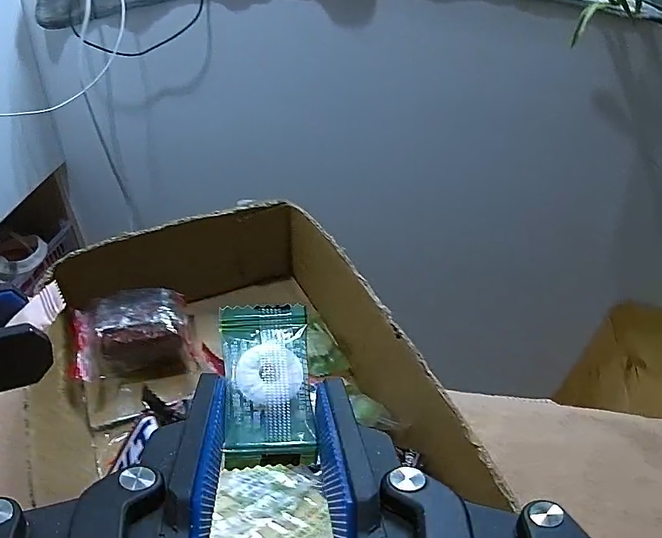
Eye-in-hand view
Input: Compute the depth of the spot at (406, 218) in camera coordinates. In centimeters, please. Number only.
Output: 65.5
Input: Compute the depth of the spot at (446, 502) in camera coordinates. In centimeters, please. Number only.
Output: 7.5
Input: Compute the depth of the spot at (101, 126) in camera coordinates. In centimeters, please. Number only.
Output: 65.3
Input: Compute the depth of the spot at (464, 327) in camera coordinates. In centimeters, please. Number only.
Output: 76.8
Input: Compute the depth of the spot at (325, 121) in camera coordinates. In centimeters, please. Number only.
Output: 58.5
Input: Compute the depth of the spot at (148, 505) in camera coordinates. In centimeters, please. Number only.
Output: 7.0
